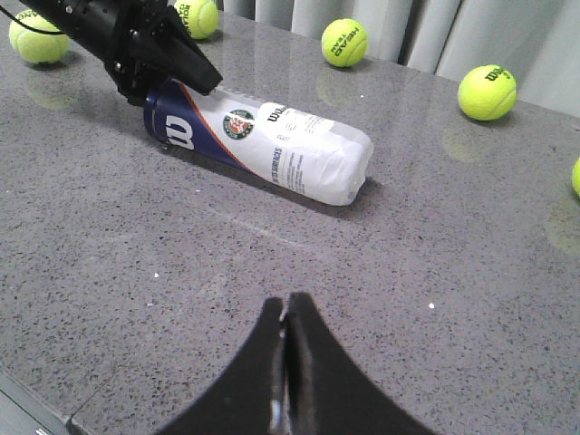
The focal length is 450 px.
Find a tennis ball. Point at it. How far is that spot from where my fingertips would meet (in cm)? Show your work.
Where the fingertips would meet: at (298, 329), depth: about 11.7 cm
Tennis ball: at (345, 44), depth: about 63.1 cm
Ahead = object depth - fingertip depth = 63.1 - 11.7 = 51.4 cm
Right of the fingertips: about 8.0 cm
Down from the fingertips: about -26.0 cm
Straight-line distance = sqrt(ahead^2 + right^2 + down^2) = sqrt(51.4^2 + 8.0^2 + (-26.0)^2) = 58.2 cm
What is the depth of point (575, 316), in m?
0.35
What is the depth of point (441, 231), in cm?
41.0
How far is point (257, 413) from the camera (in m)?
0.07
